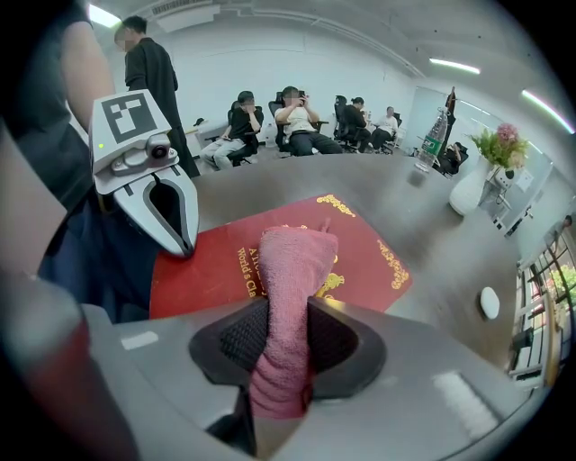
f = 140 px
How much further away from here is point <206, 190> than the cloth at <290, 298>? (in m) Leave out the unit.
0.213
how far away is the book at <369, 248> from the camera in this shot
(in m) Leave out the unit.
0.143
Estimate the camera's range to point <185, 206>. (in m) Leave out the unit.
0.132
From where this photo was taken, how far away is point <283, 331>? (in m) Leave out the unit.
0.091
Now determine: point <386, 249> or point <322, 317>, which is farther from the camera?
point <386, 249>
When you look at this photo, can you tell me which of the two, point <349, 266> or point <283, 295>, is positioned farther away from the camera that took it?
point <349, 266>
